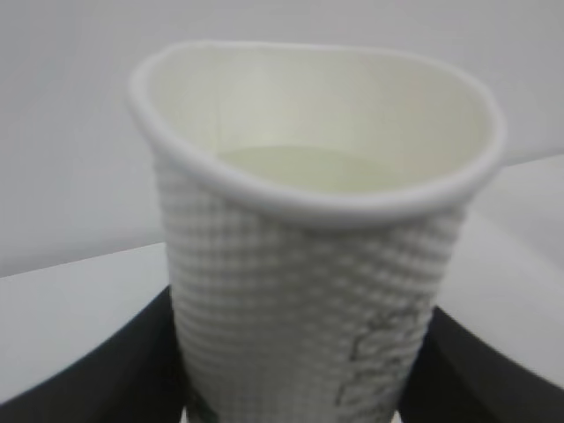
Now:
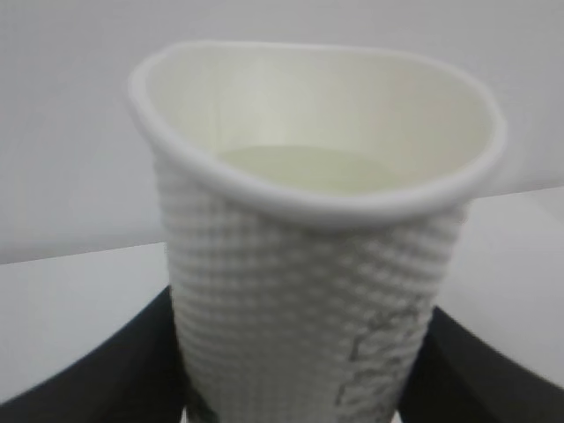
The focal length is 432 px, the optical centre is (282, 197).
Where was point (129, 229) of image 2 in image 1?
[47, 249]
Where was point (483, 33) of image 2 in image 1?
[388, 34]
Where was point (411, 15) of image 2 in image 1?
[318, 18]
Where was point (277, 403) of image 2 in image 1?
moved
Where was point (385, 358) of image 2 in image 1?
on the gripper
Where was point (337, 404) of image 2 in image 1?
moved
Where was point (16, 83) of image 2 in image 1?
out of view
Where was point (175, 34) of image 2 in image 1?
[74, 44]
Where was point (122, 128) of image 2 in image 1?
[25, 143]
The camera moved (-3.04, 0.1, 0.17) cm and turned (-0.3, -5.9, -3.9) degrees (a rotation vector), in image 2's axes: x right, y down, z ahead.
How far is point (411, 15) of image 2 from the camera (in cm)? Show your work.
Same point in image 1: (318, 18)
Lens distortion: small
With the camera's turn undone = (318, 18) rotated by (0.3, 5.9, 3.9) degrees = (376, 17)
Shift in x = 376 − 411 = -35 px
Pixels from centre = 376 − 282 = 94 px
Depth = (focal length × move right − pixels from centre × move ahead) ÷ shift = (432 × (-3.04) − 94 × 0.17) ÷ (-35) = (-1313.28 − 15.98) ÷ (-35) = -1329.26 ÷ (-35) = 38.0 cm
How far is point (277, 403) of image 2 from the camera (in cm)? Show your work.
Same point in image 1: it moved, so can't triangulate
Estimated depth ≈ 7.8 cm
